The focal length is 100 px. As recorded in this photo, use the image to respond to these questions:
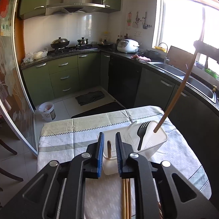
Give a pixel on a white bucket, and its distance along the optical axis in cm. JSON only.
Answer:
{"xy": [47, 111], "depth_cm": 121.2}

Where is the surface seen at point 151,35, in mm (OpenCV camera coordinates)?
(654, -1156, 1206)

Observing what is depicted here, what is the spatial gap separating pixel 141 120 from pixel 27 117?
4.205ft

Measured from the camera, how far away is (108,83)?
169.9cm

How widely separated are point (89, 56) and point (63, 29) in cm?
82.6

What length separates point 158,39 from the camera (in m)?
1.228

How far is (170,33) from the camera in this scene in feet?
3.343

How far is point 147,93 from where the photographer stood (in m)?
1.072

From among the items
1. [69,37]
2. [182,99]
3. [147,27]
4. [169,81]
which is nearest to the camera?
[182,99]

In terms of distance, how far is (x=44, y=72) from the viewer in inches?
48.42

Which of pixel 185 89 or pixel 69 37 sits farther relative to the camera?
pixel 69 37

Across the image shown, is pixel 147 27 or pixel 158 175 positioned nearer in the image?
pixel 158 175

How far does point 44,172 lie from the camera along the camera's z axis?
0.054 m

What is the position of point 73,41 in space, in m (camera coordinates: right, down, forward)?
(-0.681, -1.288, 1.589)

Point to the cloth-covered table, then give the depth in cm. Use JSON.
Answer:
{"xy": [70, 135], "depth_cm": 37.5}

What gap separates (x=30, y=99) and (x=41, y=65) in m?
0.576

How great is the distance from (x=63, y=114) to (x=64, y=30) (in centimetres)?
155.3

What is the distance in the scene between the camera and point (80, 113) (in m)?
1.512

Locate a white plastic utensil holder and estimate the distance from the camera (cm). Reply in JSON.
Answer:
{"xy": [145, 140], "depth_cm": 25.7}

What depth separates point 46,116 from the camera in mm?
1246
